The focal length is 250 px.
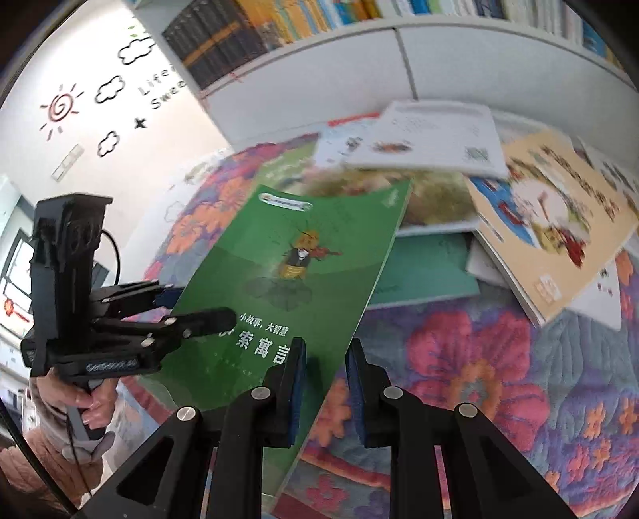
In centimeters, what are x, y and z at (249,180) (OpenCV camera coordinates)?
(-12.0, -16.8, 36.6)

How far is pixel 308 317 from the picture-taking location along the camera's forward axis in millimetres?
143

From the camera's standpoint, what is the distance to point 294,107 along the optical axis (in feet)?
1.368

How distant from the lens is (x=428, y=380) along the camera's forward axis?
0.476ft

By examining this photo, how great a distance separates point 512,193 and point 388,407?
0.694ft

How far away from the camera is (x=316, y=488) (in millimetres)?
128

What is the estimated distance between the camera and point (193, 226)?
0.378 meters

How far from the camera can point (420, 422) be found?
60mm

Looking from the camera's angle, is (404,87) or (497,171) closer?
(497,171)

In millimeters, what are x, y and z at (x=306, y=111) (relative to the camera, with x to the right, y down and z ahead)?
(-32, -355, 419)

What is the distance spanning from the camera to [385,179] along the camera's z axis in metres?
0.212

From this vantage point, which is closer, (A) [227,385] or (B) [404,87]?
(A) [227,385]

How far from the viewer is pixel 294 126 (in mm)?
464

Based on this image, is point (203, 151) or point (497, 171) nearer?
point (497, 171)

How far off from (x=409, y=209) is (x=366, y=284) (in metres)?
0.086

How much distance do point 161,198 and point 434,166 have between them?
763mm

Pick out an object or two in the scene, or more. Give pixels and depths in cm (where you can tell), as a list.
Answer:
- green book (288,279): 16.4 cm
- beige picture book (550,223)
- teal book (423,272): 18.4 cm
- filled bookshelf (279,20)

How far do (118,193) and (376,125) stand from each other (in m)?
1.610
